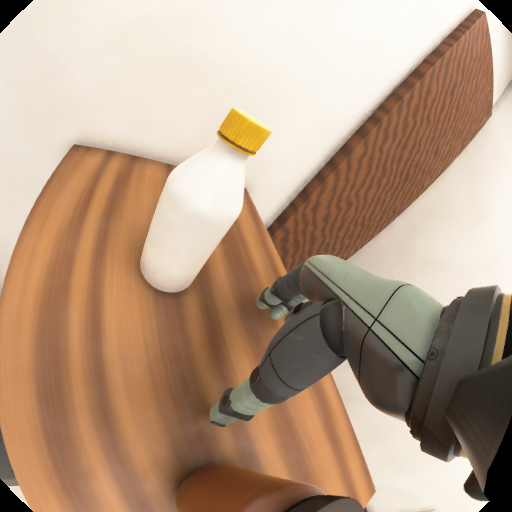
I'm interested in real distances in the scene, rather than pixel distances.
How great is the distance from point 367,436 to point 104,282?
1438 millimetres

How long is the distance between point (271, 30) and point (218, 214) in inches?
13.68

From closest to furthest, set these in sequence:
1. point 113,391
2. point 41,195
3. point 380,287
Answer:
point 380,287
point 113,391
point 41,195

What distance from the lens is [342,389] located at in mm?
954

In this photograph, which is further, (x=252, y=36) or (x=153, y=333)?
(x=252, y=36)

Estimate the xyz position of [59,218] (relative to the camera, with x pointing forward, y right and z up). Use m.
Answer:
(0.157, -0.230, 0.044)

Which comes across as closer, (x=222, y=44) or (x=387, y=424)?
(x=222, y=44)

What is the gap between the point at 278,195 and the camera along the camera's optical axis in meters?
0.536

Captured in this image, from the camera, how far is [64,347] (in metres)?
0.104

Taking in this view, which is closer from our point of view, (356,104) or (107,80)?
(107,80)

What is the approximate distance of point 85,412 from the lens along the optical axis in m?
0.084

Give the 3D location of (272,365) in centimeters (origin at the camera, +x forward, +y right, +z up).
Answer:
(9.4, 0.8, -5.6)

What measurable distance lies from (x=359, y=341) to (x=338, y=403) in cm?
26.2

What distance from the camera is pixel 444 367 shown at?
0.104 feet

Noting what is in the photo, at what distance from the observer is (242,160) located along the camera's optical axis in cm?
12.9

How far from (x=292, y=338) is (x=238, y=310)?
0.533ft

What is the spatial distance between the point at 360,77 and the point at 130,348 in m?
0.597

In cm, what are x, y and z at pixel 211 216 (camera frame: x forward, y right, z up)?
(13.6, -3.0, 2.7)

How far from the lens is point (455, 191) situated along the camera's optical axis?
59.9 cm

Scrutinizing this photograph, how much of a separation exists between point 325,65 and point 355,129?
7.79 inches

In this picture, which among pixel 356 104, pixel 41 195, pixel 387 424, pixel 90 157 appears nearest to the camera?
pixel 41 195

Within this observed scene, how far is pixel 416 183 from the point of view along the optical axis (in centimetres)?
61.8

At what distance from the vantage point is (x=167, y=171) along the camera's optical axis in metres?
0.334
